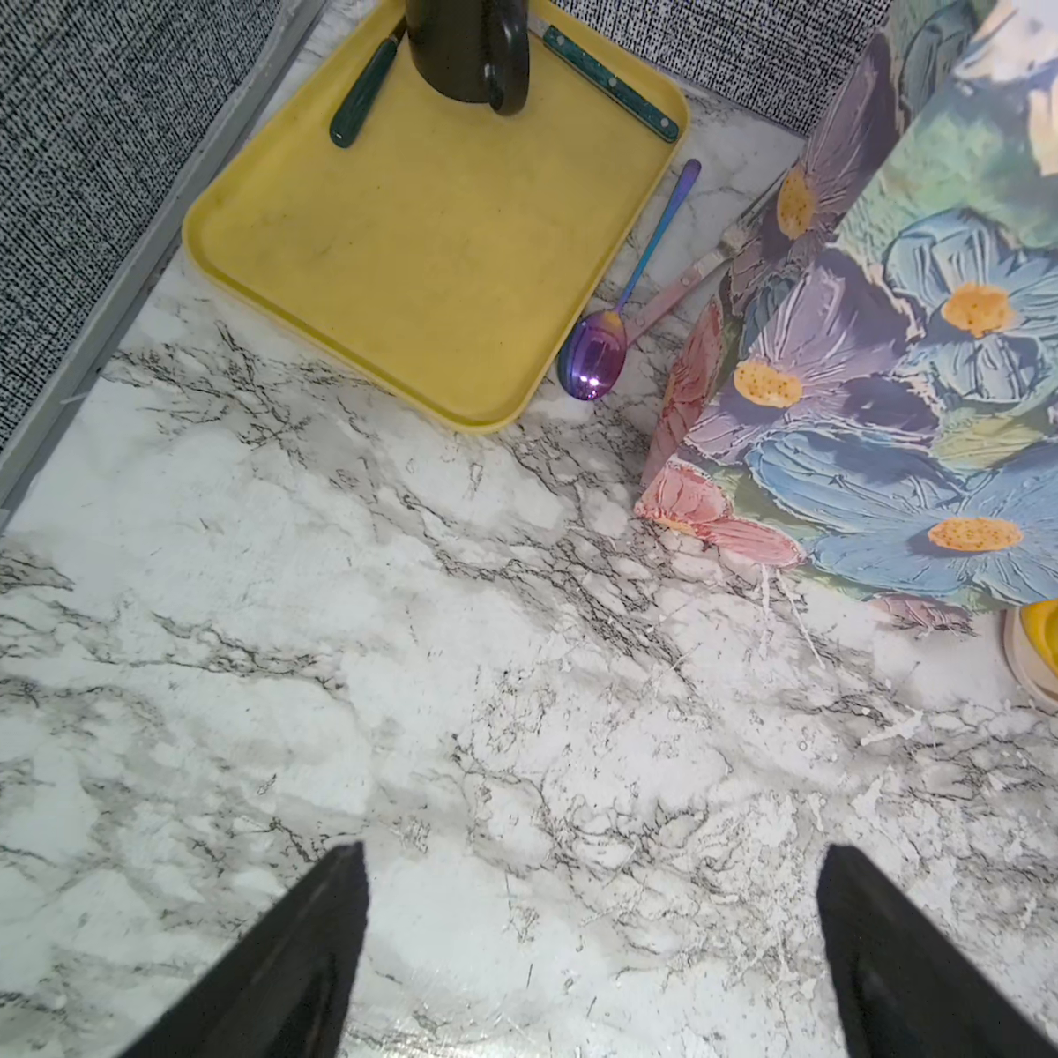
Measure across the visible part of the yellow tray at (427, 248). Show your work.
Real size ≈ 21.9 cm
Edge pixels: (286, 104), (592, 293)
Apparent size = √((592 - 286)² + (293 - 104)²) = 360 px
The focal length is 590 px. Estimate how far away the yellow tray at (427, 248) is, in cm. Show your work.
Depth = focal length · real size / apparent size = 590 · 21.9 / 360 = 35.9 cm
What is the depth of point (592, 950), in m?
0.30
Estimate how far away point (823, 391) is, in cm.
21.4
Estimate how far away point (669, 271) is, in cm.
41.2
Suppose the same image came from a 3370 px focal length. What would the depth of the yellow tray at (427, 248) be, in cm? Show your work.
Depth = focal length · real size / apparent size = 3370 · 21.9 / 360 = 205.0 cm
